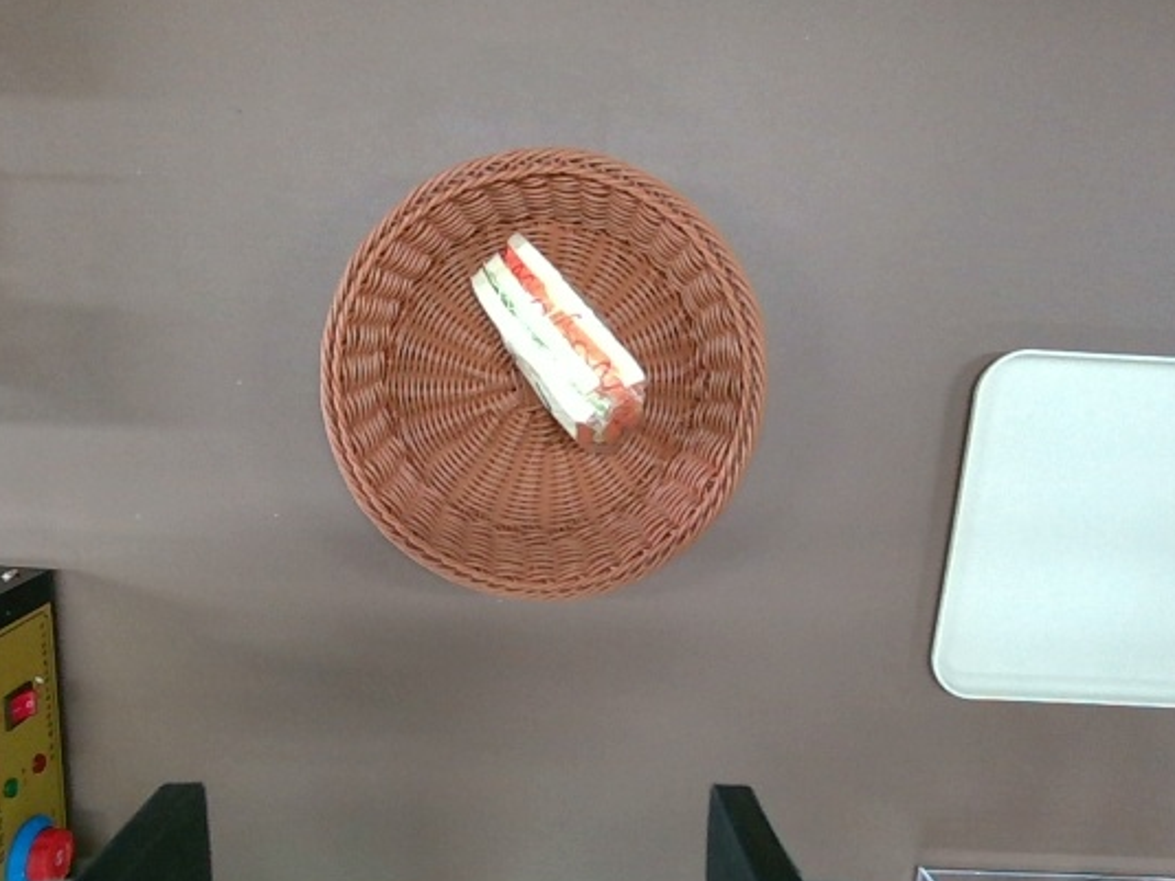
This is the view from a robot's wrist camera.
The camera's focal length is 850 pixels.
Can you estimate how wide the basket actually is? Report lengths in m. 0.292 metres
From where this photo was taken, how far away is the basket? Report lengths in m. 0.609 metres
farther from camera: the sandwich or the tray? the tray
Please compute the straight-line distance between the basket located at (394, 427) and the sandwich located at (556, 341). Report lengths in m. 0.154 metres
